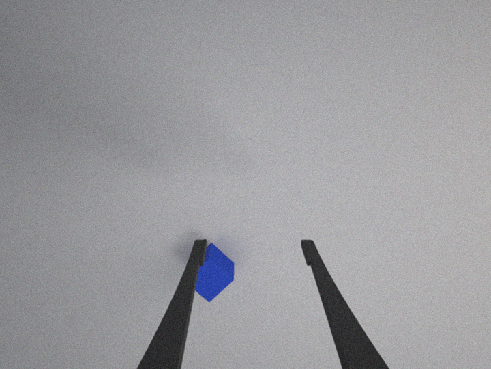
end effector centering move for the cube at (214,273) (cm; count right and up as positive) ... [-3.2, -5.6]
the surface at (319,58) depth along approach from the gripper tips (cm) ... 10.9
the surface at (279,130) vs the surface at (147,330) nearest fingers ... surface at (279,130)
